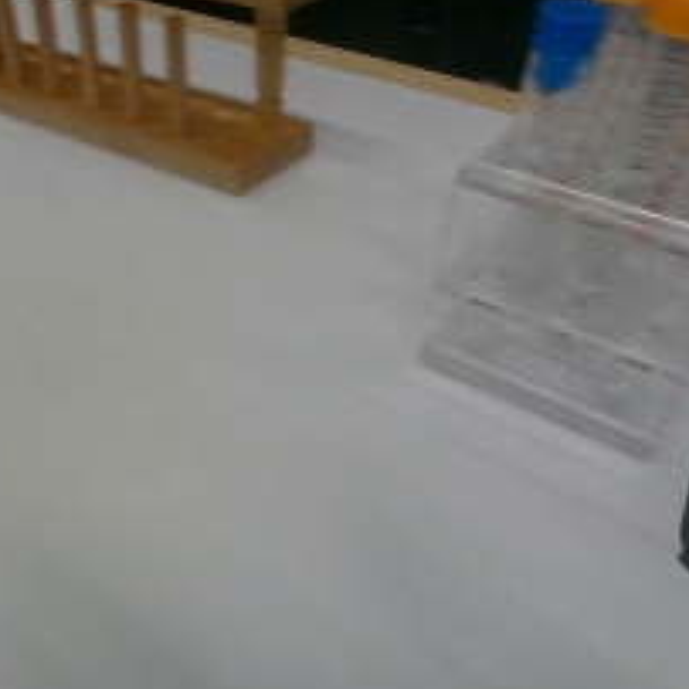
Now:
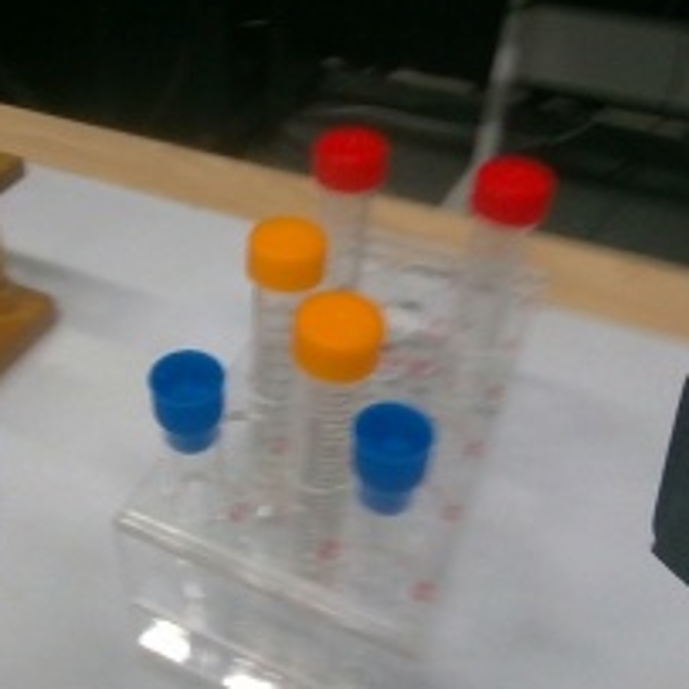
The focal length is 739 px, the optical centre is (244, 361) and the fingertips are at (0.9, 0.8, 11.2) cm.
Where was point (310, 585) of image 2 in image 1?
[639, 214]
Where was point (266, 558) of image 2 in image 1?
[596, 195]
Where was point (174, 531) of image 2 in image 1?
[516, 175]
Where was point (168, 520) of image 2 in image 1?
[509, 168]
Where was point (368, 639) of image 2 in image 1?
out of view
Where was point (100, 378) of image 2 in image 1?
[356, 189]
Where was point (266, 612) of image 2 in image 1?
[586, 251]
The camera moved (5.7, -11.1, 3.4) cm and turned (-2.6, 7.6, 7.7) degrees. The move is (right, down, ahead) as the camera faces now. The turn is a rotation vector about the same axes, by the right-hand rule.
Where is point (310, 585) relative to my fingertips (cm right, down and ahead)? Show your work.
In image 1: (639, 214)
Lens distortion: small
Corrected for the turn = (639, 214) rotated by (2.6, -7.6, -7.7) degrees = (501, 145)
Shift in y = 145 - 585 = -440 px
Pixels from centre = 145 - 361 = -216 px
Depth = (focal length · move down - pixels from centre · move ahead) / shift = (739 · (-11.1) - (-216) · 3.4) / (-440) = (-8202.9 - (-734.4)) / (-440) = -7468.5 / (-440) = 17.0 cm
Right of the camera = (x - centre x) · depth / focal length = (310 - 244) · 17.0 / 739 = 1.5 cm
Down from the camera = (y - centre y) · depth / focal length = (585 - 361) · 17.0 / 739 = 5.2 cm
From the fingertips = (right, down, depth) - fingertips = (1.5, 5.2, 17.0) - (0.9, 0.8, 11.2) = (0.6, 4.4, 5.8) cm
Is that point where the fingertips would close? no
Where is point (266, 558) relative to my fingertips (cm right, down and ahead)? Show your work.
In image 1: (596, 195)
Lens distortion: small
Corrected for the turn = (596, 195) rotated by (2.6, -7.6, -7.7) degrees = (460, 131)
Shift in y = 131 - 558 = -427 px
Pixels from centre = 131 - 361 = -230 px
Depth = (focal length · move down - pixels from centre · move ahead) / shift = (739 · (-11.1) - (-230) · 3.4) / (-427) = (-8202.9 - (-782)) / (-427) = -7420.9 / (-427) = 17.4 cm
Right of the camera = (x - centre x) · depth / focal length = (266 - 244) · 17.4 / 739 = 0.5 cm
Down from the camera = (y - centre y) · depth / focal length = (558 - 361) · 17.4 / 739 = 4.6 cm
From the fingertips = (right, down, depth) - fingertips = (0.5, 4.6, 17.4) - (0.9, 0.8, 11.2) = (-0.4, 3.8, 6.2) cm
Is that point where the fingertips would close? no
